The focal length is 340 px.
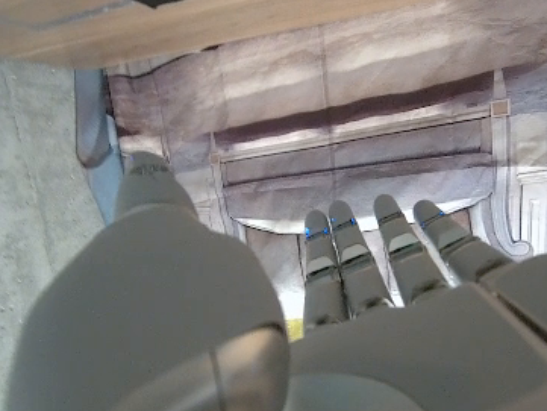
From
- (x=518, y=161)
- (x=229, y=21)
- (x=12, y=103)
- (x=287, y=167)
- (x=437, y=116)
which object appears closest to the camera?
(x=518, y=161)

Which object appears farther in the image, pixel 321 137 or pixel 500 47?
pixel 321 137

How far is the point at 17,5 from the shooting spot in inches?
22.16

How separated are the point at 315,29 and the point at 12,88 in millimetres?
676

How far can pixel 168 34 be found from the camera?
711 mm

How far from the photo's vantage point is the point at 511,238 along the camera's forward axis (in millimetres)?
554

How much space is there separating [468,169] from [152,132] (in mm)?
790

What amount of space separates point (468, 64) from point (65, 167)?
0.942 m

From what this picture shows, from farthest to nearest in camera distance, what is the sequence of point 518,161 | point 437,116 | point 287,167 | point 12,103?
point 12,103 → point 287,167 → point 437,116 → point 518,161

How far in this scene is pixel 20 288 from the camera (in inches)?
32.81

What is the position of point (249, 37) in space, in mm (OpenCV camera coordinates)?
(-45, -323, 747)

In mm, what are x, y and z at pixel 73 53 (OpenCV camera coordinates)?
(-426, -299, 821)

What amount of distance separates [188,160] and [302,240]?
36.7cm

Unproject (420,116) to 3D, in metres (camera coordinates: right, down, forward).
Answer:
(0.271, -0.149, 0.597)

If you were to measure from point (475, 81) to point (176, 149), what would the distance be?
2.308 ft

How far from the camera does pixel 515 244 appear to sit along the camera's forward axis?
55.4 cm

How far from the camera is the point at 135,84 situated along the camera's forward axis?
0.960m

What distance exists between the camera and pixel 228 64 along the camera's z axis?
793mm

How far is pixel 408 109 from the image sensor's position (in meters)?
0.609

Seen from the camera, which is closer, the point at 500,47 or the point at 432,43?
the point at 500,47

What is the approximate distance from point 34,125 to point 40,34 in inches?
10.12

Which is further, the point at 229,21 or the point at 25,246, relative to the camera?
the point at 25,246

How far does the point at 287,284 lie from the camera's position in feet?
2.552
